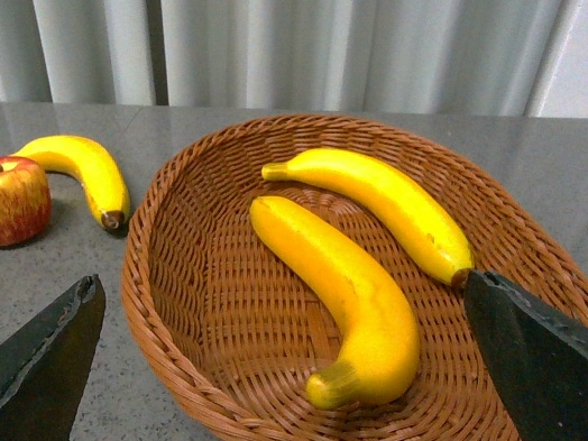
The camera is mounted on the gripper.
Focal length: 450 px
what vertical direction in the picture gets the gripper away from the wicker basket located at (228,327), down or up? Up.
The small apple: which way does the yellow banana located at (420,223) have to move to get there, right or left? Left.
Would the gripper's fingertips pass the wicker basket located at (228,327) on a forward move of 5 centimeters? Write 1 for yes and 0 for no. 0
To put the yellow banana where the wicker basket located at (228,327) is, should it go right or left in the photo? Left.
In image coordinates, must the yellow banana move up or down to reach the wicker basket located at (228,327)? Down.
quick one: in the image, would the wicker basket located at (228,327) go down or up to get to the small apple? Up.
